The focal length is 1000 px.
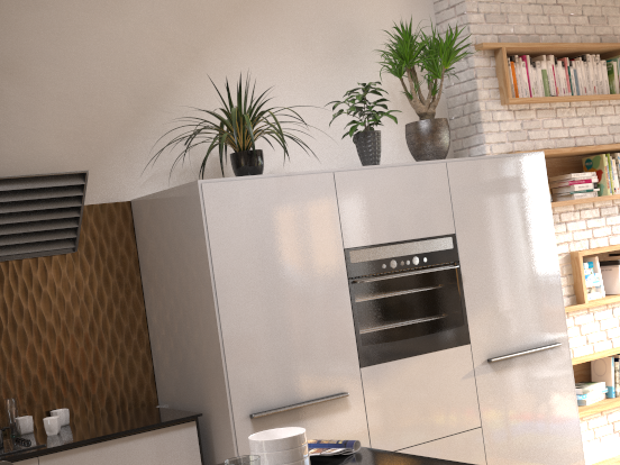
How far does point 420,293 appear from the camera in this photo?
5.19 m

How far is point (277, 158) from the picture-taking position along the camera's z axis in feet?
18.7

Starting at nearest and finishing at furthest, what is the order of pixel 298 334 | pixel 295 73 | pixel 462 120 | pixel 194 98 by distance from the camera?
pixel 298 334
pixel 194 98
pixel 295 73
pixel 462 120

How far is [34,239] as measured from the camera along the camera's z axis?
476cm

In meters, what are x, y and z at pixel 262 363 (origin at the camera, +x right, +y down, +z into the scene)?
(-0.22, 0.61, 4.63)

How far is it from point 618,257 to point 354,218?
2.73 metres

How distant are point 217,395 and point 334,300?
0.75 m

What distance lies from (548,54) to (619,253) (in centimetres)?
146

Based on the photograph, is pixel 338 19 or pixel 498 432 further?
pixel 338 19

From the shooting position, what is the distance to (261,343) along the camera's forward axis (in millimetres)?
4638

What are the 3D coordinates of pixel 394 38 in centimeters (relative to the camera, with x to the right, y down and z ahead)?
(51, -116, 600)

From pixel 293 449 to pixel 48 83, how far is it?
2.76 metres

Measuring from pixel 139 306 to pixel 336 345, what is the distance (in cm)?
107

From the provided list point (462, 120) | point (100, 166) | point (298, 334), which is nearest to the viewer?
point (298, 334)

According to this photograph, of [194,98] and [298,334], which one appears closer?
[298,334]

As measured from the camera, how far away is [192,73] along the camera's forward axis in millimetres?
5456

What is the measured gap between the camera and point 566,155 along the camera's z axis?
6.81 metres

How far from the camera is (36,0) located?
501 centimetres

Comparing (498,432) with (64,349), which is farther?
(498,432)

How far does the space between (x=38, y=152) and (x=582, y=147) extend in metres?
3.54

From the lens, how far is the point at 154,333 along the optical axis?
5110mm

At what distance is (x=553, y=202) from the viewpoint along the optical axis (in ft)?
21.0

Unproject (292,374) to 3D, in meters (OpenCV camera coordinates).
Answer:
(-0.08, 0.68, 4.71)
